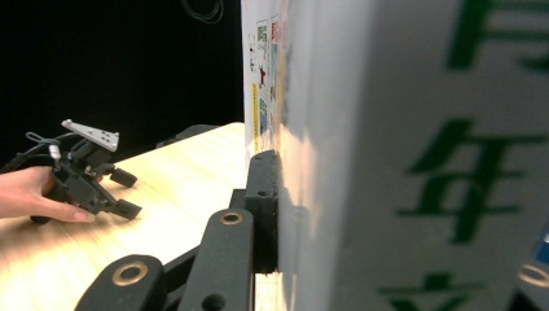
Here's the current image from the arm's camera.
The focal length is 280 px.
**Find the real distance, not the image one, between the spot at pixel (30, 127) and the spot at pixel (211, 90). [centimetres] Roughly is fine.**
95 cm

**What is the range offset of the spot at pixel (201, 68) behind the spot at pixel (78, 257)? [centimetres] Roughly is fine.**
135 cm

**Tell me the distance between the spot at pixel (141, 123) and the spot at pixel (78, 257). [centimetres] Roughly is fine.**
138 cm

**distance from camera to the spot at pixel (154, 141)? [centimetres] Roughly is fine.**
175 cm

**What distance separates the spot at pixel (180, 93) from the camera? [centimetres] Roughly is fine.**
172 cm

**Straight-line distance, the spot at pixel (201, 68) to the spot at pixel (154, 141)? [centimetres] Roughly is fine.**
54 cm

